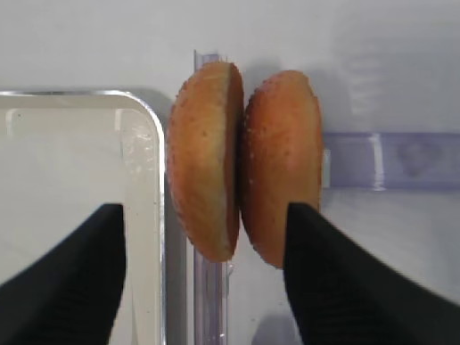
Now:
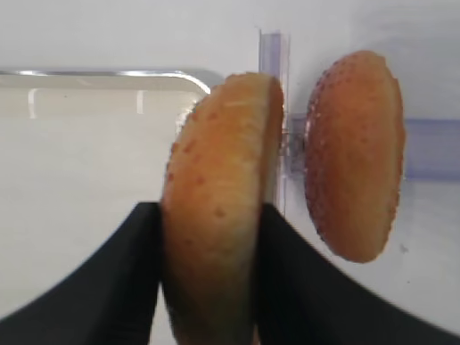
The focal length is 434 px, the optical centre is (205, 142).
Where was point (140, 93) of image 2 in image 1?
[85, 110]
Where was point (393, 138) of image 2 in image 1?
[312, 150]
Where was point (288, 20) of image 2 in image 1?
[226, 41]
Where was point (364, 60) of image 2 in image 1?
[288, 78]
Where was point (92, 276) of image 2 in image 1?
on the gripper
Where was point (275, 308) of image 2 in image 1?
on the gripper
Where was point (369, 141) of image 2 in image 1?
[291, 153]
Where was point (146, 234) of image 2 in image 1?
on the gripper
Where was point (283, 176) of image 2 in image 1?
hidden
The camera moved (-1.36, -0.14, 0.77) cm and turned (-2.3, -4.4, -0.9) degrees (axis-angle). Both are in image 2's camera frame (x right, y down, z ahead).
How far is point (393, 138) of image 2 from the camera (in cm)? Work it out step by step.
In image 1: (312, 150)
Lens distortion: small
With the camera's turn undone = (312, 150) rotated by (2.3, 4.4, 0.9) degrees = (348, 135)
Parallax in x = 348 − 393 = -45 px
Pixels from centre = 348 − 205 = 143 px
Depth = (focal length × move right − pixels from centre × move ahead) / parallax = (434 × (-1.36) − 143 × 0.77) / (-45) = (-590.24 − 110.11) / (-45) = -700.35 / (-45) = 15.6 cm
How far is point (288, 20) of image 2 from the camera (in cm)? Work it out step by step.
In image 1: (226, 41)
Lens distortion: small
With the camera's turn undone = (226, 41) rotated by (2.3, 4.4, 0.9) degrees = (262, 22)
Parallax in x = 262 − 288 = -26 px
Pixels from centre = 262 − 205 = 57 px
Depth = (focal length × move right − pixels from centre × move ahead) / parallax = (434 × (-1.36) − 57 × 0.77) / (-26) = (-590.24 − 43.89) / (-26) = -634.13 / (-26) = 24.4 cm
